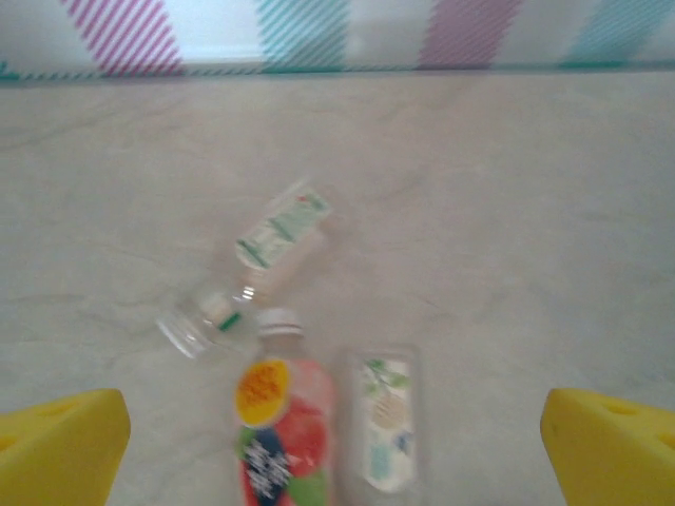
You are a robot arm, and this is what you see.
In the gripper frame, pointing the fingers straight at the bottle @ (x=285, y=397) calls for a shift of 0.029 metres to the left and 0.119 metres down.
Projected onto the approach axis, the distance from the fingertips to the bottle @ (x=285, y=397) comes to 0.122 metres.
